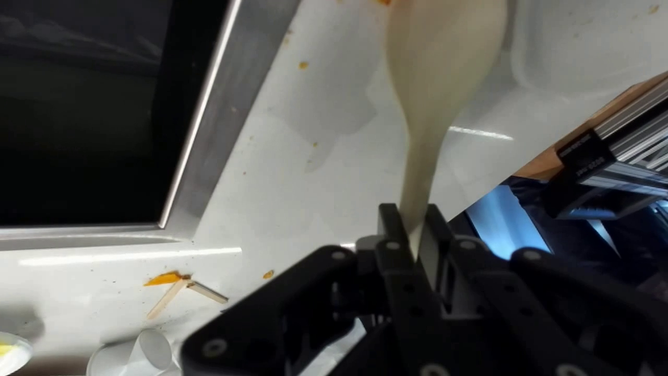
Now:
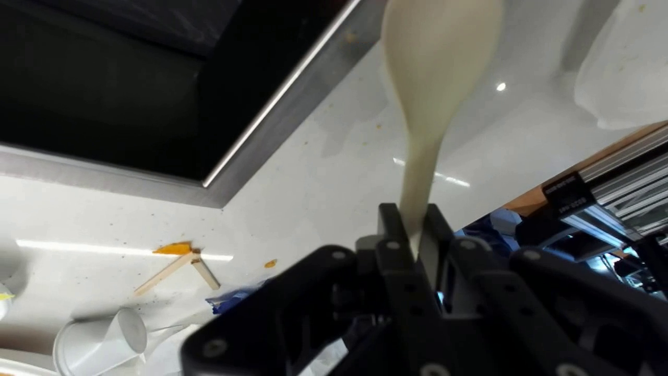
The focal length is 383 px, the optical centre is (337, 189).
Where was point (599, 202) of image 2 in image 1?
[620, 160]
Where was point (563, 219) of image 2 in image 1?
[583, 182]
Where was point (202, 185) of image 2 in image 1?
[159, 225]
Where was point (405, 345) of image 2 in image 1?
on the gripper
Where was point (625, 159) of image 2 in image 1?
[645, 107]
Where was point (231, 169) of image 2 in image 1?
[180, 208]
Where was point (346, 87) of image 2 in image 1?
[260, 118]
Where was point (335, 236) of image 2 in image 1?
[323, 242]
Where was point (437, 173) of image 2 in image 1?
hidden
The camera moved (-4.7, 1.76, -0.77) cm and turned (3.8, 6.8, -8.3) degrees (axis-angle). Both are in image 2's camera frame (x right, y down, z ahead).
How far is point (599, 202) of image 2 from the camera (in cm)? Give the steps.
Same point in image 1: (620, 160)
Lens distortion: small
Without the rotation = (620, 160) rotated by (-3.8, -6.8, 8.3) degrees = (555, 222)
Parallax in x = 555 - 599 = -44 px
Pixels from centre = 555 - 337 = 218 px
Depth = (focal length * move right - pixels from centre * move ahead) / parallax = (383 * (-4.7) - 218 * (-0.77)) / (-44) = (-1800.1 - (-167.86)) / (-44) = -1632.24 / (-44) = 37.1 cm
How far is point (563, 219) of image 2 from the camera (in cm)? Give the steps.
Same point in image 1: (583, 182)
Lens distortion: small
Without the rotation = (583, 182) rotated by (-3.8, -6.8, 8.3) degrees = (521, 237)
Parallax in x = 521 - 563 = -42 px
Pixels from centre = 521 - 337 = 184 px
Depth = (focal length * move right - pixels from centre * move ahead) / parallax = (383 * (-4.7) - 184 * (-0.77)) / (-42) = (-1800.1 - (-141.68)) / (-42) = -1658.42 / (-42) = 39.5 cm
